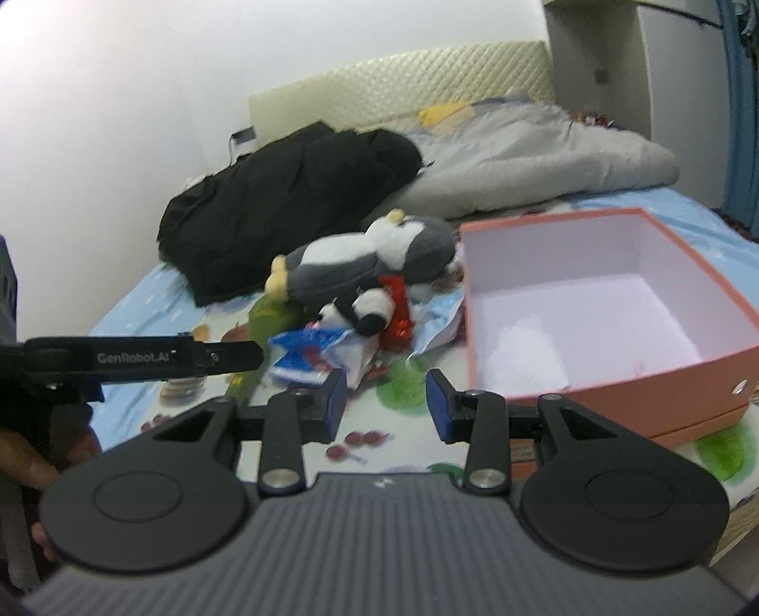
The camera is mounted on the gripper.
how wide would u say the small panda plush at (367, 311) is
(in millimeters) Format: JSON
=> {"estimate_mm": 95}
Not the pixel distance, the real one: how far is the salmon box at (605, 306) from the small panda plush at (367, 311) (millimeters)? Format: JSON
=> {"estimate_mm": 344}
